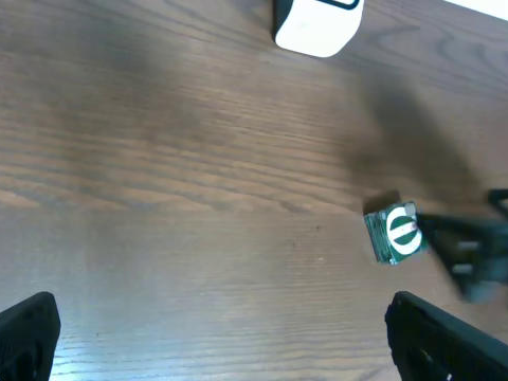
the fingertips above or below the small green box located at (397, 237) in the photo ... Below.
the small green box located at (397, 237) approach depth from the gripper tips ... 26.8 centimeters.
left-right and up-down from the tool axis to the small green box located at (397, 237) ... Right: 20.9 centimeters, down: 15.4 centimeters.
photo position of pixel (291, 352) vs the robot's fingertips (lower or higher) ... Lower.
